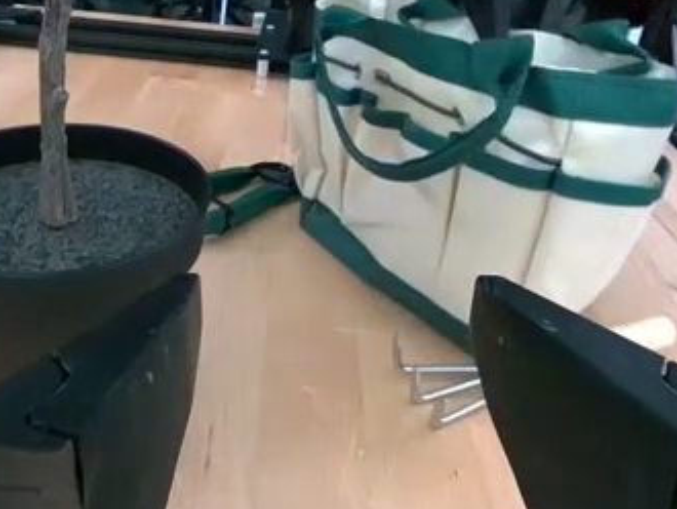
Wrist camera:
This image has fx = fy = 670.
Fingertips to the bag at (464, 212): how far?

roughly 7.9 in

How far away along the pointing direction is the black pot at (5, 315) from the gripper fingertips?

It's 3.7 in.

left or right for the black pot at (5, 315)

Left, I think.

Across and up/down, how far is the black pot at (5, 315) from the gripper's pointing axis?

The gripper should go 3.9 in to the left and 2.3 in down.

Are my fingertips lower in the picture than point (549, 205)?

Yes.

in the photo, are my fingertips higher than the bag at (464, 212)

No.

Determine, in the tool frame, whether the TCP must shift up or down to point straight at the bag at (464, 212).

In the gripper frame, the vertical direction toward the bag at (464, 212) is down.

